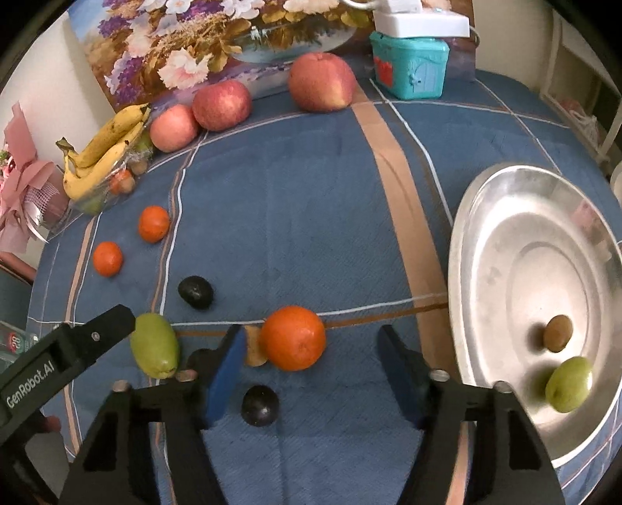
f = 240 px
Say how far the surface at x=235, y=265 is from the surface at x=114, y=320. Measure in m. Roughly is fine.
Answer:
Approximately 0.10 m.
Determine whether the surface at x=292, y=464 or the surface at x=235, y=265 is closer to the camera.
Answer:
The surface at x=292, y=464.
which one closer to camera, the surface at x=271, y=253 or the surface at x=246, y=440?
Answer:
The surface at x=246, y=440.
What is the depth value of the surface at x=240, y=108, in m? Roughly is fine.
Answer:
Approximately 0.23 m.
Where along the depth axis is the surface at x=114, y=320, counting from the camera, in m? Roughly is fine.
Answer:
Approximately 0.10 m.
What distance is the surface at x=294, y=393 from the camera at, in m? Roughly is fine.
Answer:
Approximately 0.13 m.
